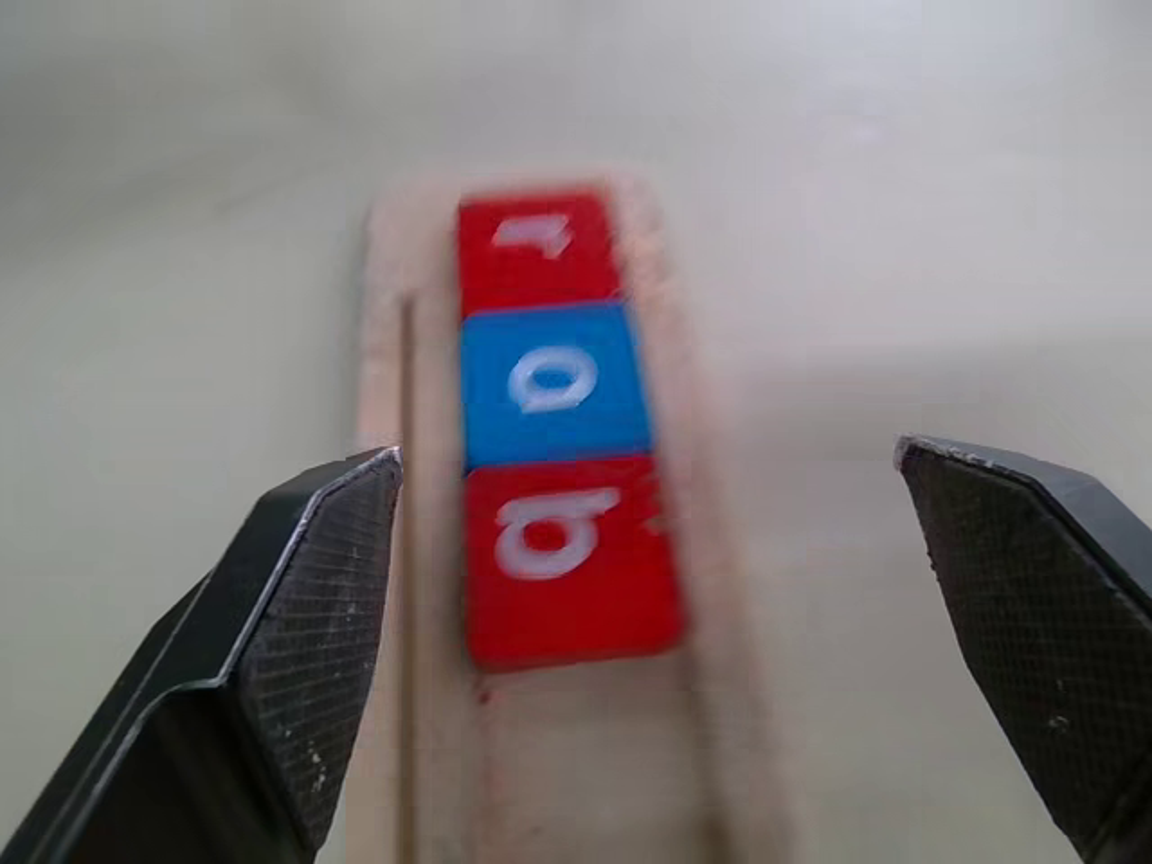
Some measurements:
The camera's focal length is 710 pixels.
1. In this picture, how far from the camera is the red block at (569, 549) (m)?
0.107m
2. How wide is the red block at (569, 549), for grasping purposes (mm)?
31mm
